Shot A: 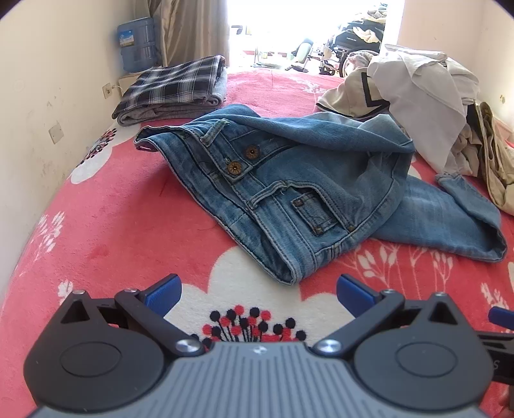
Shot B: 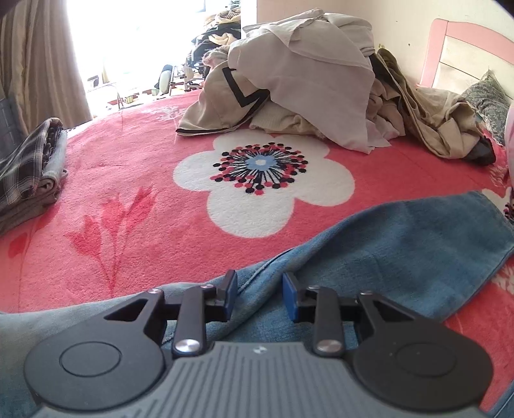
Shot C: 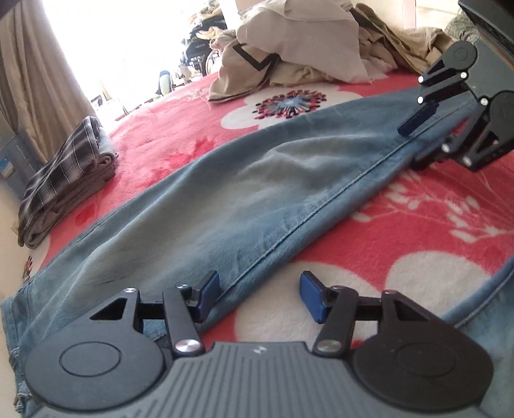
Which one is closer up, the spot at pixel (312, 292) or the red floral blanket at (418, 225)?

spot at pixel (312, 292)

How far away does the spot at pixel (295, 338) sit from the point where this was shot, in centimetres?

13.2

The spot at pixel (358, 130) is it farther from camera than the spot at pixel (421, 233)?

Yes

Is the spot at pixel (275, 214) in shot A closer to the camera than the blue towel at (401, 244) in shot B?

No

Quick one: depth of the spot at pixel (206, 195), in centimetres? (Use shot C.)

23.3

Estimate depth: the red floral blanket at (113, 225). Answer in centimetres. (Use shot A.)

28.1

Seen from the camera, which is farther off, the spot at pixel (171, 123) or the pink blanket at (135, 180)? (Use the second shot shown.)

spot at pixel (171, 123)

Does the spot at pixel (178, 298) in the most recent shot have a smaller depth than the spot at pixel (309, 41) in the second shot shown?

Yes

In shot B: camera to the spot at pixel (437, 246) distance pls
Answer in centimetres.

17.8

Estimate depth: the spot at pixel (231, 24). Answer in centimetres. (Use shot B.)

144.9

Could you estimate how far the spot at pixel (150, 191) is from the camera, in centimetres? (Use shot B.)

28.0

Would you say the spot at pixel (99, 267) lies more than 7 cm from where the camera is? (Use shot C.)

Yes

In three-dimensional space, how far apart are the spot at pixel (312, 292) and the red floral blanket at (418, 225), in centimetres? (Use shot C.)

11.1

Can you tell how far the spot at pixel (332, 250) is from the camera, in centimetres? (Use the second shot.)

17.3

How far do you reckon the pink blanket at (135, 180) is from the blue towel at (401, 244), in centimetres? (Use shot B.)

32.8

